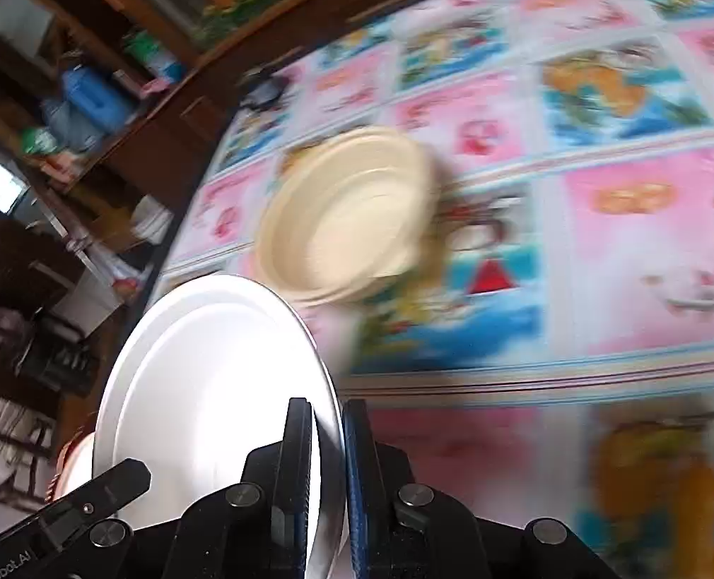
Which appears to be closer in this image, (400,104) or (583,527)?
(583,527)

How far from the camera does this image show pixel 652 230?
0.20 m

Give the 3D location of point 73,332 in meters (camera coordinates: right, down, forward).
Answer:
(-0.842, 0.121, 1.101)

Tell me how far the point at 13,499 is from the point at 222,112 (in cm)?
185.2

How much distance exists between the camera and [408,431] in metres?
0.23

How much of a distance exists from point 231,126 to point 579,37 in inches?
20.45

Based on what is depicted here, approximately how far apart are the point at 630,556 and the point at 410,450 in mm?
128

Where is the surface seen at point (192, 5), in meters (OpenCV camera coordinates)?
(-0.538, -0.987, 1.185)

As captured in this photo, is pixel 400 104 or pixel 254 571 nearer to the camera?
pixel 254 571

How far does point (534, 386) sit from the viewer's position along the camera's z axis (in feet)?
0.66

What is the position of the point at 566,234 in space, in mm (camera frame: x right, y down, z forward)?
(123, -33, 233)

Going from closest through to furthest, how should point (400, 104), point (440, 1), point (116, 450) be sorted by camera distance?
point (116, 450)
point (400, 104)
point (440, 1)

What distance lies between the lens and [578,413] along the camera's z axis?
18.1cm

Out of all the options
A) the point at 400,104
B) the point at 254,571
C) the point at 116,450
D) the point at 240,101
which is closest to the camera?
the point at 254,571

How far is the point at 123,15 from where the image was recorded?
1240 millimetres

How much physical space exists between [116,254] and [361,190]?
7.748 feet

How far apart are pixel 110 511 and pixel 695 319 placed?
0.947 ft

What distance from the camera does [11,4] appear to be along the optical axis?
8.247 feet

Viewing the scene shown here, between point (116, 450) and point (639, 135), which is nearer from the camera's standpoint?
point (116, 450)

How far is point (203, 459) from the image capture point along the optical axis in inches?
7.38

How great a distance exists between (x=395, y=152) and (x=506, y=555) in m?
0.28

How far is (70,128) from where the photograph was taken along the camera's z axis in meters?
1.47

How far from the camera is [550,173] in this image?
26.0cm
